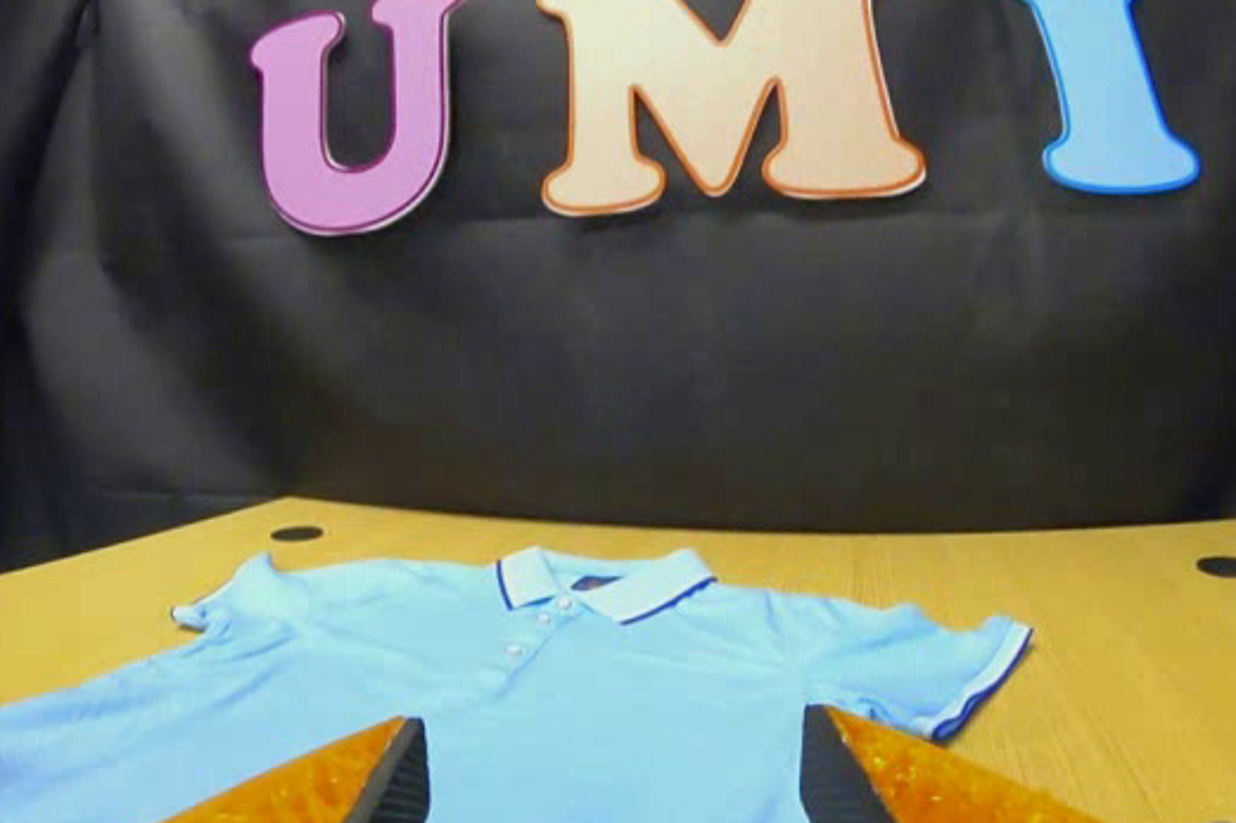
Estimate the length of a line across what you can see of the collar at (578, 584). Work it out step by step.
True span ≈ 15.0 cm
Edge pixels: (499, 583), (700, 586)
Span in the image = √((700 − 499)² + (586 − 583)²) = 201 px
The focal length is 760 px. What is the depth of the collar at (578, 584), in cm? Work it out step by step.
Depth = focal length × true span / span in the image = 760 × 15.0 / 201 = 56.7 cm
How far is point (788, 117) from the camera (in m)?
0.659
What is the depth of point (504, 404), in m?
0.761
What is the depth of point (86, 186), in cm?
81.8
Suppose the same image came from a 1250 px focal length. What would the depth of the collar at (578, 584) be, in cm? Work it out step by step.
Depth = focal length × true span / span in the image = 1250 × 15.0 / 201 = 93.3 cm
